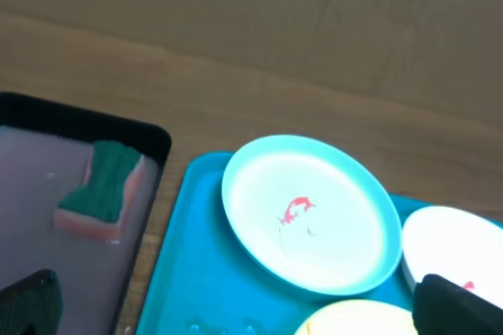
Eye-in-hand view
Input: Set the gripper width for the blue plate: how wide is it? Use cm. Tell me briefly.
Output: Something like 19 cm.
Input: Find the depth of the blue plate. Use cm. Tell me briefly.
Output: Close to 38 cm.
